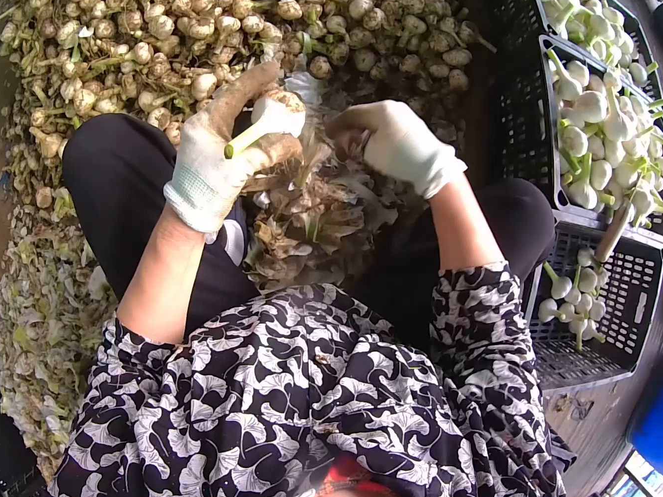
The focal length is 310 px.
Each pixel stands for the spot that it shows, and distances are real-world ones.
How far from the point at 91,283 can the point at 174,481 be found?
25.61 inches

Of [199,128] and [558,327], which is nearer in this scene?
[199,128]

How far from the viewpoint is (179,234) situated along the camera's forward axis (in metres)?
0.22

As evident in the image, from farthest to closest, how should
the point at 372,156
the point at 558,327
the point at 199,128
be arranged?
the point at 558,327 > the point at 372,156 > the point at 199,128

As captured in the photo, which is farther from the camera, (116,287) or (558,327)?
(558,327)

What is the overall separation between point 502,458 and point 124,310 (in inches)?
13.48

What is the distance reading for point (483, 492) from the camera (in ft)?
0.44

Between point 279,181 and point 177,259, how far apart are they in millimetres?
358

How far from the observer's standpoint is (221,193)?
215 mm

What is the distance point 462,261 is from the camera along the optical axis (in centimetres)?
27.5

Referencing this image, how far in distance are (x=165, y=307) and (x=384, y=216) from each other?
17.89 inches

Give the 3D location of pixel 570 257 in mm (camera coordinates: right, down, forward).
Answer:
(554, 11, 552)

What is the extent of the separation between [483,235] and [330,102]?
0.46 m

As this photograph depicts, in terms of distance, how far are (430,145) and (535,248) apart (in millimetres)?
183

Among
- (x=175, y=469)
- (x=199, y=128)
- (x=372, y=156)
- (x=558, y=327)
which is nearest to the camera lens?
(x=175, y=469)

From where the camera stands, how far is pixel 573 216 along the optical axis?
34.1 centimetres

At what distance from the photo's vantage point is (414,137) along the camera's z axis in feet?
0.84

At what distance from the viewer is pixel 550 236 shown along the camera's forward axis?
304 mm

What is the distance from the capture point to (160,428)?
0.483ft

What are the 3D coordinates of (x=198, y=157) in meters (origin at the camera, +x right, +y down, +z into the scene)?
(-0.097, -0.068, 0.204)

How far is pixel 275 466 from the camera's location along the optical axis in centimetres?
14.7

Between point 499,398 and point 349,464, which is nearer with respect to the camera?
point 349,464

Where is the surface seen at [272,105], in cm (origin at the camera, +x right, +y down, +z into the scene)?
(-4.4, -10.9, 21.2)
